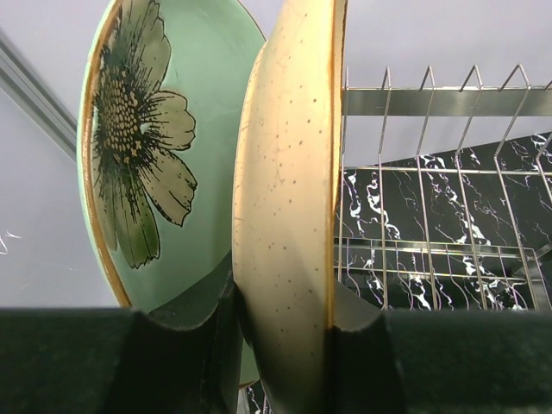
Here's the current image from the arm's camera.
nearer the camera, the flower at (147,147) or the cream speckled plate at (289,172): the cream speckled plate
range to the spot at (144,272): 11 cm
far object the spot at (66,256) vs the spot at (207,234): the spot at (66,256)
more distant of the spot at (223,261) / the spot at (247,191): the spot at (223,261)
